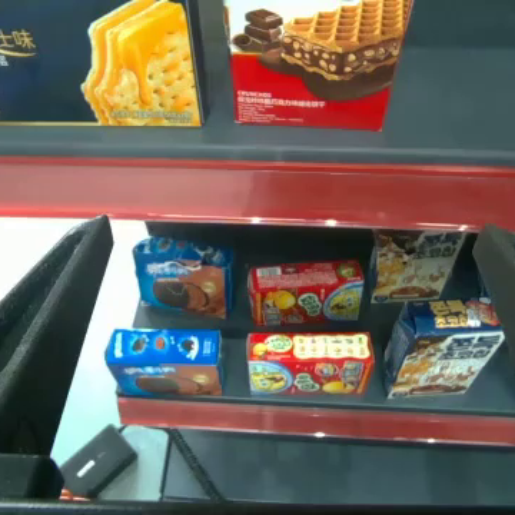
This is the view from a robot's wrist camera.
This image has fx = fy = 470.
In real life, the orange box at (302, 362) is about 5.5 inches long.
